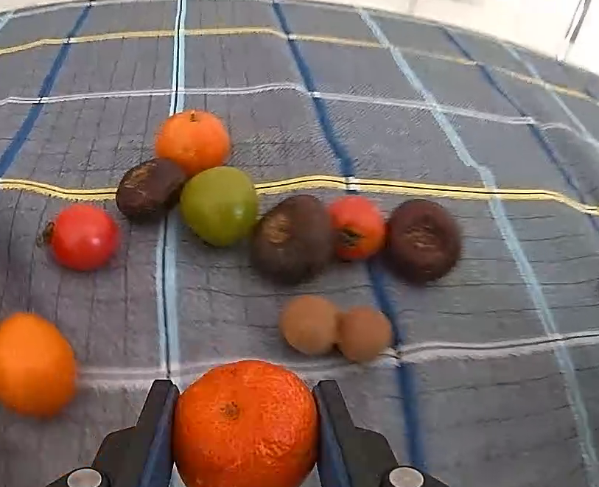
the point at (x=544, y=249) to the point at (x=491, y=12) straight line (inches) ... 28.6
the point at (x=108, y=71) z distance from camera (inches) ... 12.6
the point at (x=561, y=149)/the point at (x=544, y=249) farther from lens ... point at (x=561, y=149)
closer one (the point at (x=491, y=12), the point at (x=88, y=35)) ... point at (x=88, y=35)
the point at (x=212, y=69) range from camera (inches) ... 13.4
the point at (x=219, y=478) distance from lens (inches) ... 3.6
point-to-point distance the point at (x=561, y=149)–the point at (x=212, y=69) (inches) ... 12.4
